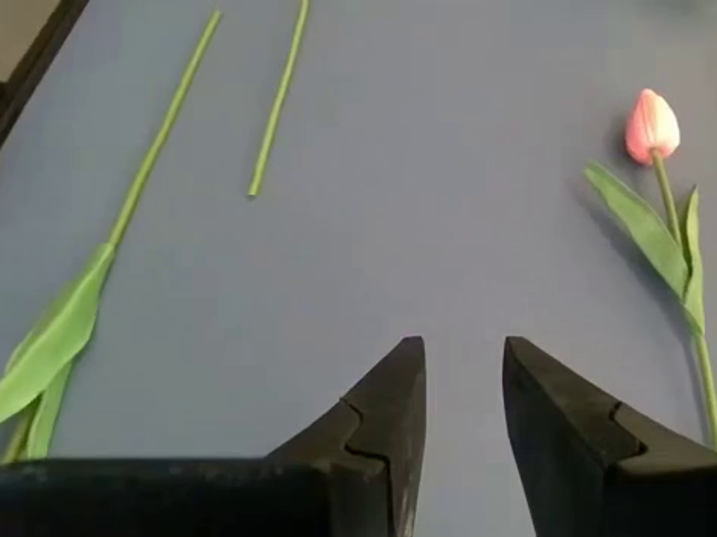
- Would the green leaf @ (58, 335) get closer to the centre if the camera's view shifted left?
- Yes.
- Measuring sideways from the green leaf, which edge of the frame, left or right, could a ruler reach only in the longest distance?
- Right.
